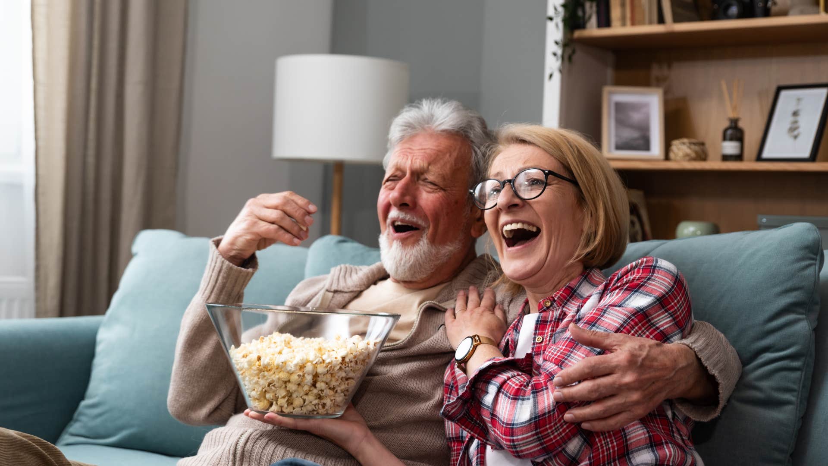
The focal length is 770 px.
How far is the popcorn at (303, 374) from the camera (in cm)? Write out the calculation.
Edges: (230, 353), (373, 358)
Real size: about 21.6 cm
Size in pixels = sqrt((373 - 230)^2 + (358 - 353)^2) = 143 px
Distance = focal length * real size / size in pixels = 770 * 21.6 / 143 = 116.3 cm
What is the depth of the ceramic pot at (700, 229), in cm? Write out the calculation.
Edges: (675, 231), (717, 226)
Real size: about 13.1 cm
Size in pixels = sqrt((717 - 675)^2 + (231 - 226)^2) = 42 px
Distance = focal length * real size / size in pixels = 770 * 13.1 / 42 = 240.2 cm
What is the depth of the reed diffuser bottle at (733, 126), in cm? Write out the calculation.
Edges: (733, 82), (733, 161)
Real size: about 25.6 cm
Size in pixels = 161 - 82 = 79 px
Distance = focal length * real size / size in pixels = 770 * 25.6 / 79 = 249.5 cm
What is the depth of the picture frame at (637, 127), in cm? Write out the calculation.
Edges: (633, 86), (633, 159)
Real size: about 24.9 cm
Size in pixels = 159 - 86 = 73 px
Distance = focal length * real size / size in pixels = 770 * 24.9 / 73 = 262.6 cm
